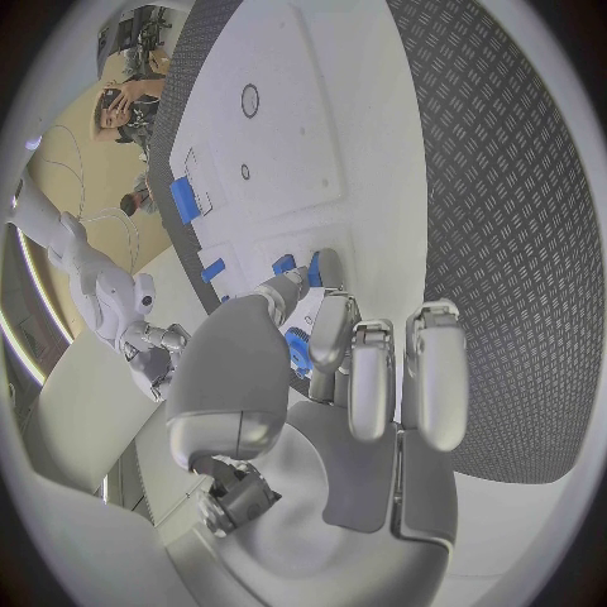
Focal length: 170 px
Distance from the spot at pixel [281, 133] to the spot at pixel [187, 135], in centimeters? Estimated: 19.5 cm.
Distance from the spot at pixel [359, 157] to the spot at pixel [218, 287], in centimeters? Estimated: 31.1 cm.
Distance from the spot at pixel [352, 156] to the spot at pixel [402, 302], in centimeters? Estimated: 9.0 cm.
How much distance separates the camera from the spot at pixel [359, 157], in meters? That's 0.087 m.
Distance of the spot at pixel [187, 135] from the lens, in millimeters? It's about 169 mm away.
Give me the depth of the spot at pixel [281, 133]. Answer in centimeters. Roughly 10.2 cm from the viewpoint.
